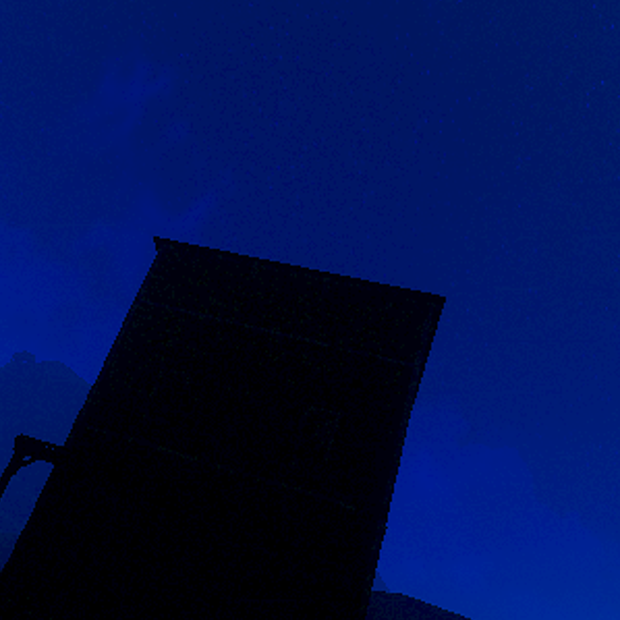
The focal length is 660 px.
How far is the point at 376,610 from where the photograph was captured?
39.6 metres

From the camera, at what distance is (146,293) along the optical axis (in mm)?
18777

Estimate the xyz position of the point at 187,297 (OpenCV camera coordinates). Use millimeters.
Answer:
(-3556, -342, 18689)

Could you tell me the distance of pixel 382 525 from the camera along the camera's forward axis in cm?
1529

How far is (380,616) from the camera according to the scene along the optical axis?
39539mm

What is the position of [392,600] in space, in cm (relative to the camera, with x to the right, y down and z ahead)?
(469, 1721, 4011)

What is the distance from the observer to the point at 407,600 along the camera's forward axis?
1605 inches

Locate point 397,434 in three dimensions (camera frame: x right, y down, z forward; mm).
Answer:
(2018, 3035, 16519)

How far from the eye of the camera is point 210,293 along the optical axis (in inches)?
740

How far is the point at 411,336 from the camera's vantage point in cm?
1801

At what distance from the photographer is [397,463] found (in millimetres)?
16100

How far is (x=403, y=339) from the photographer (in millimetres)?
17959
